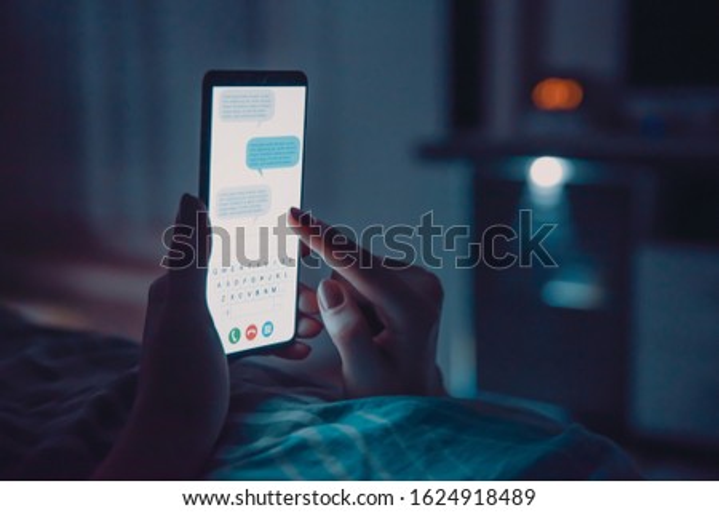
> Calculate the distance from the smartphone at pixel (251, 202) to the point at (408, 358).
about 0.120 m
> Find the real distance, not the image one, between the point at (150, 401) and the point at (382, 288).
about 0.160 m
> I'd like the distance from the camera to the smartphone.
about 0.824 m
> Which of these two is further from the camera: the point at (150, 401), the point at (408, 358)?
the point at (408, 358)
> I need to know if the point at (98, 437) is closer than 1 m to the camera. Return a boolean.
true
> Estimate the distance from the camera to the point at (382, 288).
about 0.812 m
